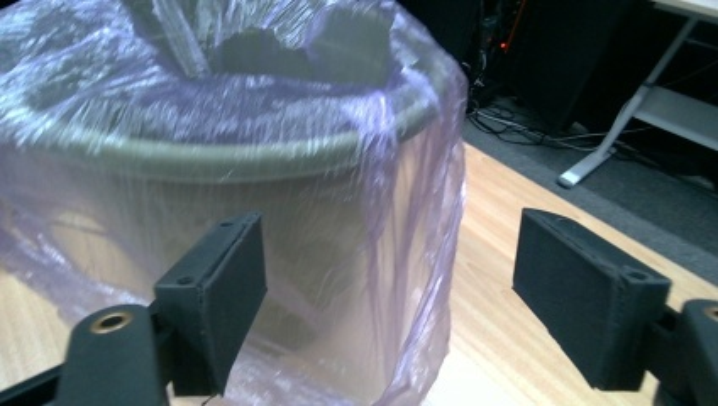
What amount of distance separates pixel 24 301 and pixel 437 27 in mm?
1619

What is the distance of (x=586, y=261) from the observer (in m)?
0.07

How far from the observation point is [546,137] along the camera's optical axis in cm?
187.6

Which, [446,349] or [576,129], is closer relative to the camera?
[446,349]

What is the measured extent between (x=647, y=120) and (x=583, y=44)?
441 mm

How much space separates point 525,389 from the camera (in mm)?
272

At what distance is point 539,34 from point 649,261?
68.60 inches

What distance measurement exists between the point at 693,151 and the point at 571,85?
733 mm

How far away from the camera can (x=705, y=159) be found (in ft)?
5.60

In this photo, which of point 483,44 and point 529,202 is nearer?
point 529,202

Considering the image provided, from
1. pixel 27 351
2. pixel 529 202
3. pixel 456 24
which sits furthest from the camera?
pixel 456 24

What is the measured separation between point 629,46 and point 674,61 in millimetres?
194

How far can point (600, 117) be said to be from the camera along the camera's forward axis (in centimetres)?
179.7

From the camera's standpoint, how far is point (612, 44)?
4.762 feet

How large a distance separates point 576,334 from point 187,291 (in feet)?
0.25

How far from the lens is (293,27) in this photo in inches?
10.26

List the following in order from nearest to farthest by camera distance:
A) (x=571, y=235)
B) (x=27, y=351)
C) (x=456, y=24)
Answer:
1. (x=571, y=235)
2. (x=27, y=351)
3. (x=456, y=24)

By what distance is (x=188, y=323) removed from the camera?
61mm

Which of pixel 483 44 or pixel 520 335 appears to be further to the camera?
pixel 483 44

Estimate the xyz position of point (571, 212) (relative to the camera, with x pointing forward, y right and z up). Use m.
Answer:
(0.433, 0.252, -0.011)

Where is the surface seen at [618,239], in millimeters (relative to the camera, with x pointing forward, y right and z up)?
(406, 290, -41)

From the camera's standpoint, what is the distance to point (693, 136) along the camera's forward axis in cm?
148.1

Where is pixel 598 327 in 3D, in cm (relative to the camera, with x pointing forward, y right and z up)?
(7.1, 4.6, -2.4)
